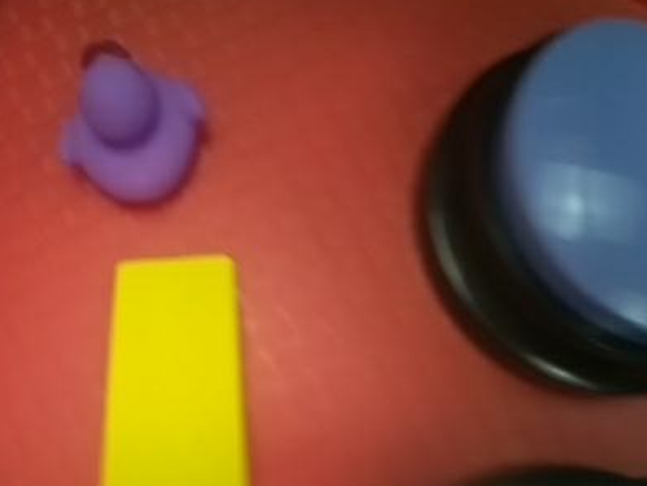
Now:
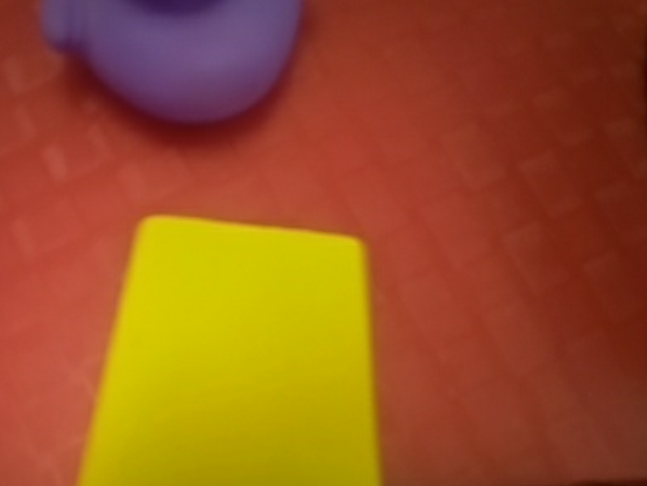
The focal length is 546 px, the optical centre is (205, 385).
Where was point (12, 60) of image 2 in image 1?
[46, 155]
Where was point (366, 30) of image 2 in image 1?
[241, 137]
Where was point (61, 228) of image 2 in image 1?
[70, 252]
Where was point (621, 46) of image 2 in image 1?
[411, 135]
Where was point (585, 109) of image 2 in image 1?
[373, 181]
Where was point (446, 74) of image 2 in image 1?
[286, 164]
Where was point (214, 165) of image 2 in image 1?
[150, 219]
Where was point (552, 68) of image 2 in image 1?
[356, 155]
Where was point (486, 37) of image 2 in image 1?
[315, 138]
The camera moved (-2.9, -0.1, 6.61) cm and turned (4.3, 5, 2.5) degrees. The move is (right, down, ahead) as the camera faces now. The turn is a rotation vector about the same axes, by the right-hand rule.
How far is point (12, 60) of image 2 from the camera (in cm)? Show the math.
Match in image 1: (46, 155)
Lens distortion: too large to triangulate
Depth ≈ 7.5 cm
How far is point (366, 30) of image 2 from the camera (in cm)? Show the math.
Match in image 1: (241, 137)
Lens distortion: too large to triangulate
Depth ≈ 7.7 cm
